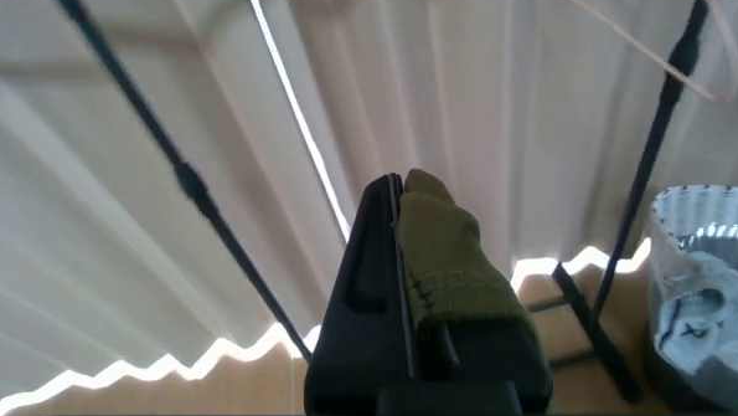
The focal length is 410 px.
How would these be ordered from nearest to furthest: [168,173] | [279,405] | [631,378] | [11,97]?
[11,97], [168,173], [631,378], [279,405]

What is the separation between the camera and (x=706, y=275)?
2.079 feet

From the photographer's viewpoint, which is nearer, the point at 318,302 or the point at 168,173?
the point at 168,173

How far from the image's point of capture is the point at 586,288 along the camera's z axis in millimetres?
1216

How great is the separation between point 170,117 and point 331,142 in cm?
27.7

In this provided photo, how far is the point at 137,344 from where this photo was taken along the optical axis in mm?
1229

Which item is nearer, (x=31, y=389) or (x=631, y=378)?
(x=631, y=378)

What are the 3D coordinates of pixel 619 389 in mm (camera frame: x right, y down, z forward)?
(629, 456, 1021)

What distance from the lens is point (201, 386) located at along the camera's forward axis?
129.6 centimetres

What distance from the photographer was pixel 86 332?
45.29 inches

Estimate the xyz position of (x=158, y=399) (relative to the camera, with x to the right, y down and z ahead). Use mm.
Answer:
(-673, 609, 1301)

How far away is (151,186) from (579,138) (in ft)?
2.991

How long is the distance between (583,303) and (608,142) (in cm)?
51.0

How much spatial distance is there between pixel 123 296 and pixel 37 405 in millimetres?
725

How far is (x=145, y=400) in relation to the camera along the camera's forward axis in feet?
4.287

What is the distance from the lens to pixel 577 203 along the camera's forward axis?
1.054 metres

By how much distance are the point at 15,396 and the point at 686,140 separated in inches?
83.00

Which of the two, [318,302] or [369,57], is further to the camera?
[318,302]

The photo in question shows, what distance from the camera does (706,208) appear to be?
2.849 feet

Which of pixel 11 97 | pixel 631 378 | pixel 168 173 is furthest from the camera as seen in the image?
pixel 631 378

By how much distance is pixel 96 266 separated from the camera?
0.967 metres

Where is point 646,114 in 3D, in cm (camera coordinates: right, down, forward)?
(59.7, -20.1, 87.1)

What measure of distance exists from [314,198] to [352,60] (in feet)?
1.001
